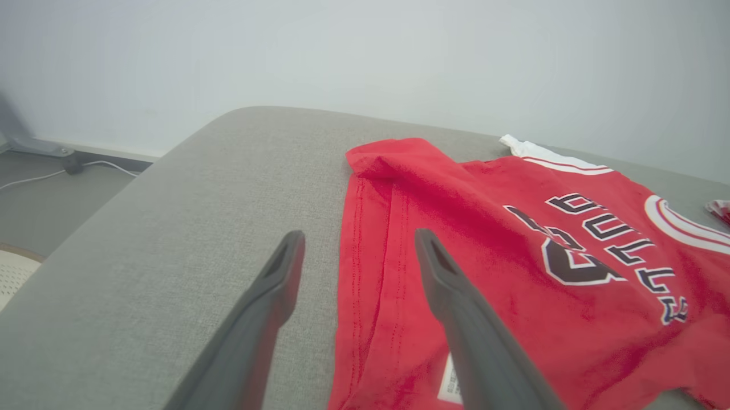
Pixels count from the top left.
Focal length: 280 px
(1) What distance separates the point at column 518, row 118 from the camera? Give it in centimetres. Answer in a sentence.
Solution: In camera coordinates, the point at column 518, row 118 has a depth of 64.8 cm.
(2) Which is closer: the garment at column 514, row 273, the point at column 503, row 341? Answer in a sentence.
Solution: The nearer to the camera, of the garment at column 514, row 273 and the point at column 503, row 341, is the point at column 503, row 341.
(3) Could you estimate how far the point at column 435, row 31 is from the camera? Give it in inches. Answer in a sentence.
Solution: Looking through the camera, the point at column 435, row 31 is about 22.1 in away.
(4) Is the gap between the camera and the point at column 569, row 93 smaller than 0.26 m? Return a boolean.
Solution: false
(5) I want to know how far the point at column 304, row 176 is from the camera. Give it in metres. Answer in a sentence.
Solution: Measured from the camera, the point at column 304, row 176 is 0.315 m away.
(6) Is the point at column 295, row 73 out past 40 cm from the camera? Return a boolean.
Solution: true
